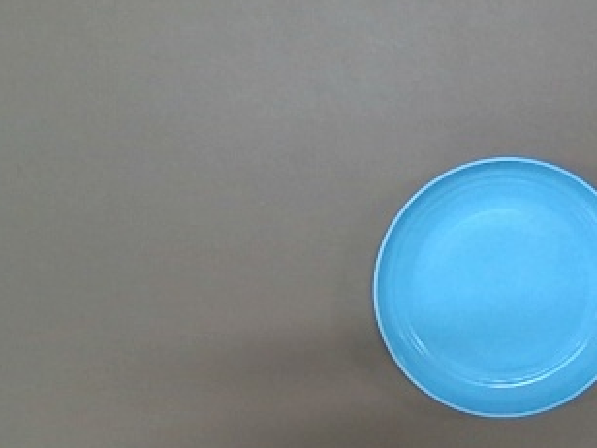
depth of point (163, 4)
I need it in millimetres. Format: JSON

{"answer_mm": 584}

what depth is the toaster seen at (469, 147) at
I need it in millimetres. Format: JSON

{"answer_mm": null}

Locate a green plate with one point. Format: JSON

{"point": null}

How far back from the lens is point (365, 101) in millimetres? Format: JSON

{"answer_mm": 570}

